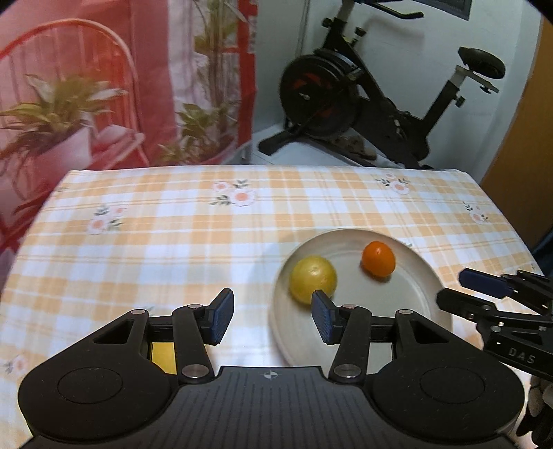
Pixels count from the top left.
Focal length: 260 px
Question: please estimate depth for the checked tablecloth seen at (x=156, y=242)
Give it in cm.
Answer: 29.6 centimetres.

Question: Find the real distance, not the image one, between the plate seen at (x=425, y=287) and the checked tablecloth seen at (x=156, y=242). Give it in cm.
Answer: 32.8 centimetres.

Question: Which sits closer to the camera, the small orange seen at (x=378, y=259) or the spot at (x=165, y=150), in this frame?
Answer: The small orange seen at (x=378, y=259).

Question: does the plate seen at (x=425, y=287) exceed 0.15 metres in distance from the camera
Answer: Yes.

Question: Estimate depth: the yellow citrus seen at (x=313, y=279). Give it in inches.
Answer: 9.0 inches.

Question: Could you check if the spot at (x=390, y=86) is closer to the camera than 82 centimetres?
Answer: No.

